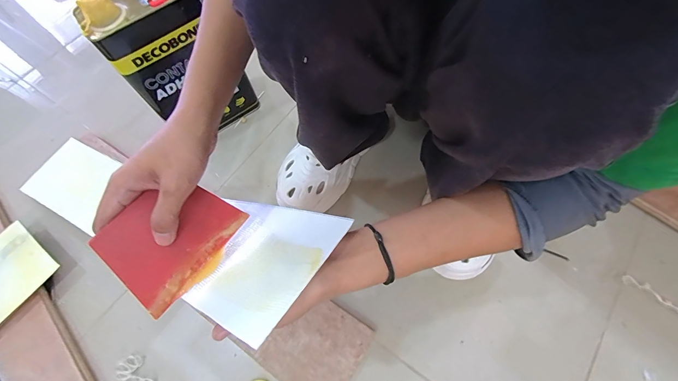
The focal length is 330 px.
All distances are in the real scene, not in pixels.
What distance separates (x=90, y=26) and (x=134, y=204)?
0.307 metres

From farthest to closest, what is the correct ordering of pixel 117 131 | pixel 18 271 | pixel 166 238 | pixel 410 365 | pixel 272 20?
1. pixel 117 131
2. pixel 18 271
3. pixel 410 365
4. pixel 166 238
5. pixel 272 20

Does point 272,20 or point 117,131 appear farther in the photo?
point 117,131

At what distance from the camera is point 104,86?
0.738 meters

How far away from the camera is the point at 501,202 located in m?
0.267

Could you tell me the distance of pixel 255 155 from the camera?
61.0cm

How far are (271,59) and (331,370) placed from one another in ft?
1.266

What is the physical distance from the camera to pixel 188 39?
0.475m

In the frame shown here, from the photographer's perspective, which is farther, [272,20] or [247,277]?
[247,277]

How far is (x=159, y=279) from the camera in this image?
0.912ft

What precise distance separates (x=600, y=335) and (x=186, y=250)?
0.521 m

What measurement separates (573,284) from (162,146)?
540mm

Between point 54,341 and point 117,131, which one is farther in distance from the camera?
point 117,131

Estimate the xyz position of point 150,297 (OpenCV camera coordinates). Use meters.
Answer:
(-0.157, 0.090, 0.274)

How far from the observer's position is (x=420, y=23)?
213 mm

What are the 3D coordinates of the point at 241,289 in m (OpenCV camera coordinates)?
(-0.082, 0.083, 0.275)

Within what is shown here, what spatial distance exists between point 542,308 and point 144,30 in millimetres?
655

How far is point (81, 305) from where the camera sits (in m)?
0.506

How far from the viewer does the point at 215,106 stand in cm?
29.7

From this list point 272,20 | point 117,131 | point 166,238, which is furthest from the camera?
point 117,131

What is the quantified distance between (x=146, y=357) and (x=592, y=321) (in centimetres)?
61.8

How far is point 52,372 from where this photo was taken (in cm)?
44.4

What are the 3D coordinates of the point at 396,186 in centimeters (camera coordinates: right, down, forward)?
(9.7, -0.6, 55.9)
